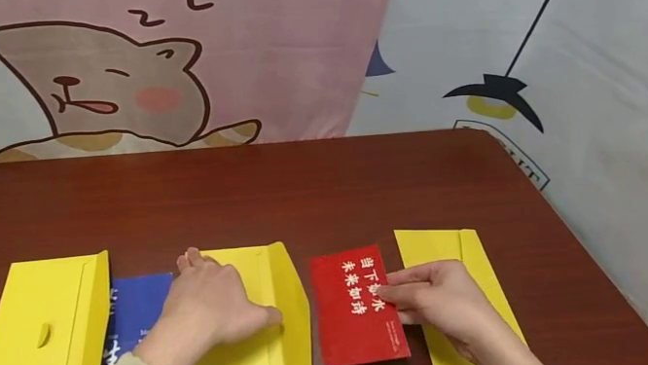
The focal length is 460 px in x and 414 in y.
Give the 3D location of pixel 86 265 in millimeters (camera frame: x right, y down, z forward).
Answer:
(-310, 123, 578)

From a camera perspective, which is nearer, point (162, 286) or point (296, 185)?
point (162, 286)

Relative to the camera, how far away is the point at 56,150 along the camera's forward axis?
69.8 centimetres

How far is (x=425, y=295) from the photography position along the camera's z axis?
20.35 inches

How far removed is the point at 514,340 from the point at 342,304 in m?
0.179

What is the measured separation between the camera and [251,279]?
1.938 feet

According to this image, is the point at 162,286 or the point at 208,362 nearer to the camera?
the point at 208,362

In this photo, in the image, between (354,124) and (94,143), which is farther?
(354,124)

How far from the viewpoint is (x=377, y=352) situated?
0.535 m

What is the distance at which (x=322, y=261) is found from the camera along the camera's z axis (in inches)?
24.33

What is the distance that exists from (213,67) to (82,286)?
1.185 ft

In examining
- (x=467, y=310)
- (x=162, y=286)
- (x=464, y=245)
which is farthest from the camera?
(x=464, y=245)

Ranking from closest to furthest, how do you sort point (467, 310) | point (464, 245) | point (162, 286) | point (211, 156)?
1. point (467, 310)
2. point (162, 286)
3. point (464, 245)
4. point (211, 156)

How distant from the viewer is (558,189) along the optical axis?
751 mm

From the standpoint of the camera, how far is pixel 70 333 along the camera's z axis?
52.1cm

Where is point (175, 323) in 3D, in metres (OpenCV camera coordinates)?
(-0.140, 0.146, 0.436)

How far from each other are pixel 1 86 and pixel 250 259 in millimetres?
436

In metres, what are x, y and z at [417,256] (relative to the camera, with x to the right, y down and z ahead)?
(0.117, 0.103, 0.650)

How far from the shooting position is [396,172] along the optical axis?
0.773 metres

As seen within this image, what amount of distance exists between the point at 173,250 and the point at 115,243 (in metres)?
0.081

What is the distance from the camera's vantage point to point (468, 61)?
28.65 inches

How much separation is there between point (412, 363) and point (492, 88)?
473 mm

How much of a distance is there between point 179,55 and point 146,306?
356 mm
